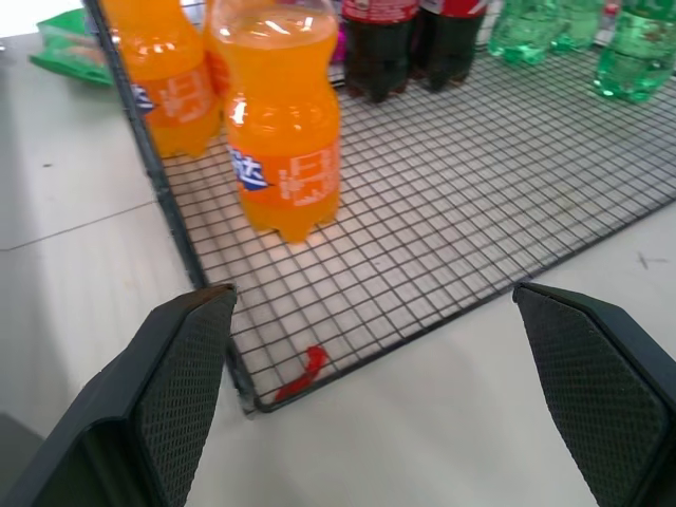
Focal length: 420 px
I want to know how far point (284, 243) is from the camera.
25.8 cm

Give me the depth of point (578, 374).
7.7 cm

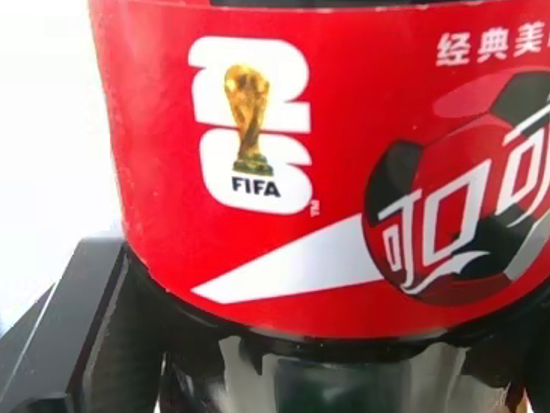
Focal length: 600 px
I want to know how far point (528, 397) is from the camera.
8.4 cm

Give me the depth of point (177, 186).
6.1 cm

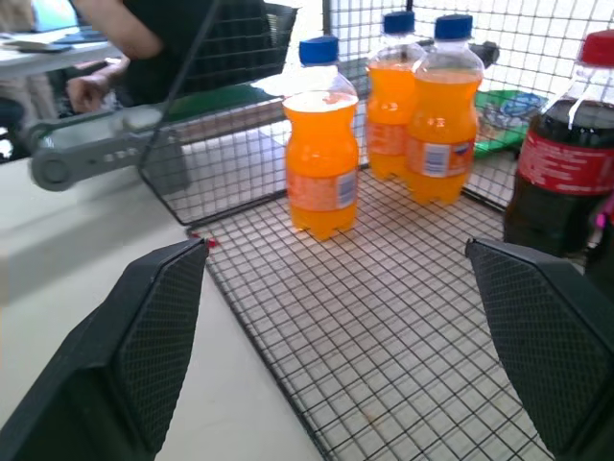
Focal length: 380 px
I want to know how far point (50, 224) is from the camera.
40.4 cm

Give me the depth of point (138, 392).
6.1 cm

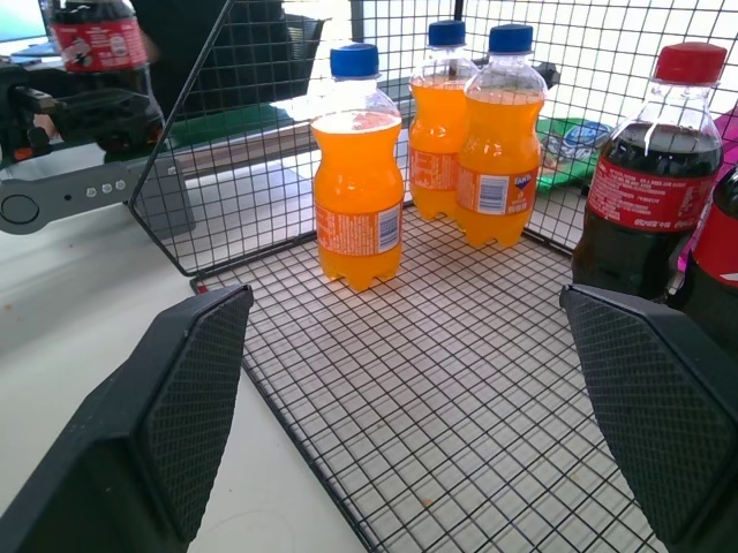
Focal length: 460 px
I want to know how far point (63, 24) is from the camera.
33.0 cm

Give me the depth of point (84, 202).
35.7 cm

